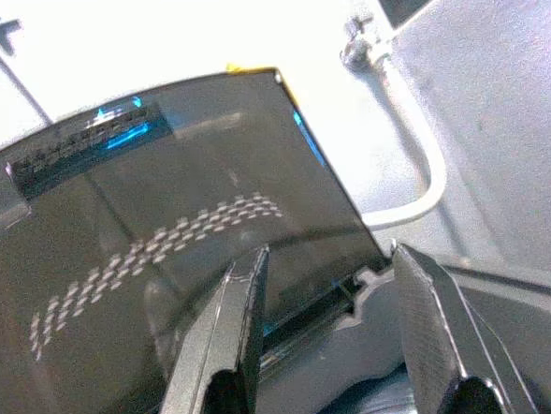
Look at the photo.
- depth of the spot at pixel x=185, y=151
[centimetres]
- 39.7 cm
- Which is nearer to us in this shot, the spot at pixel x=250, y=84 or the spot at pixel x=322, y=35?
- the spot at pixel x=250, y=84
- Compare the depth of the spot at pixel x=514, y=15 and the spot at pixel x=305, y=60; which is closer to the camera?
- the spot at pixel x=514, y=15
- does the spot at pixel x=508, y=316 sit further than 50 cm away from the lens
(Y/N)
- N
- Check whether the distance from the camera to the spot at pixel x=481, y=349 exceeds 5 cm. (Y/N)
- Y
